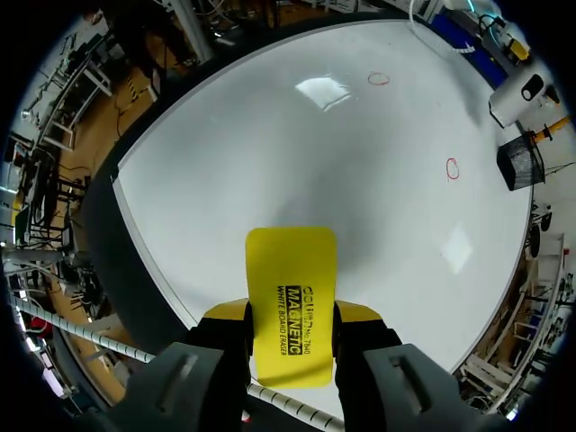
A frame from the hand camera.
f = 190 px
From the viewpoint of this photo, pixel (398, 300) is 16 centimeters away.
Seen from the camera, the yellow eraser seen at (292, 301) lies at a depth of 9 centimeters.
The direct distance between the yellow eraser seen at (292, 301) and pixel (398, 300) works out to 14 centimeters.
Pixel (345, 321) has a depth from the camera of 8 centimeters.
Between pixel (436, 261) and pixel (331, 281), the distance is 16 centimeters.
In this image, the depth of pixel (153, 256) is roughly 17 centimeters.
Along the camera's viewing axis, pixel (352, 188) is 17 centimeters out.
